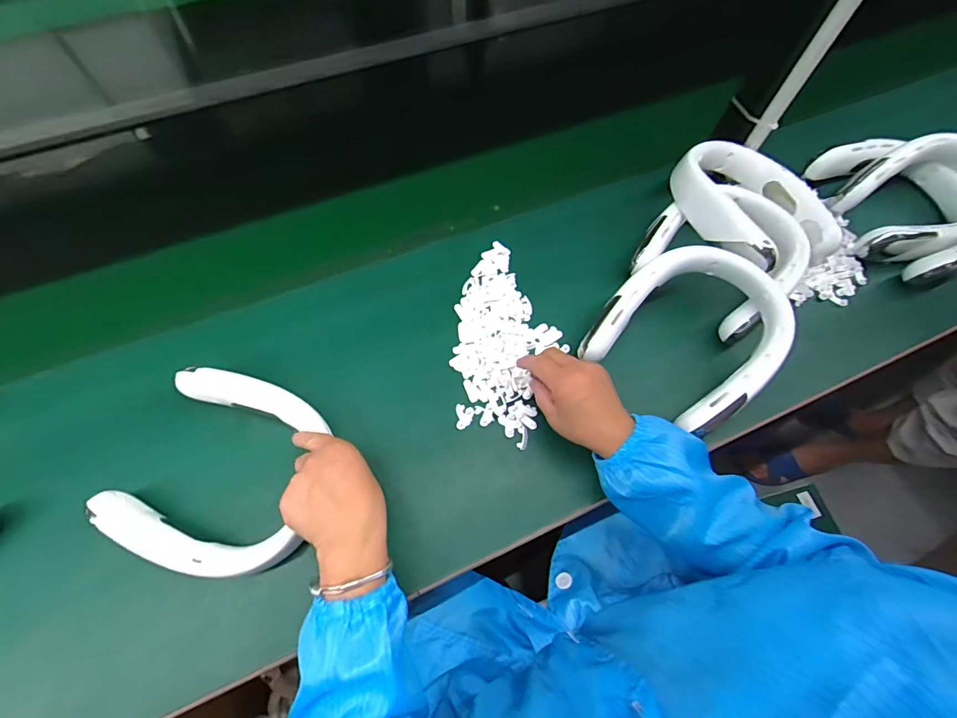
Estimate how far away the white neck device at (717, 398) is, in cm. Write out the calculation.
Edge pixels: (624, 283), (769, 383)
Real size ≈ 19.9 cm
Size in pixels = √((769 - 624)² + (383 - 283)²) = 176 px
Focal length ≈ 440 px
Depth = focal length × real size / size in pixels = 440 × 19.9 / 176 = 49.8 cm
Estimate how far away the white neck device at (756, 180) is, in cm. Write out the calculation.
Edge pixels: (689, 150), (841, 243)
Real size ≈ 23.2 cm
Size in pixels = √((841 - 689)² + (243 - 150)²) = 178 px
Depth = focal length × real size / size in pixels = 440 × 23.2 / 178 = 57.3 cm
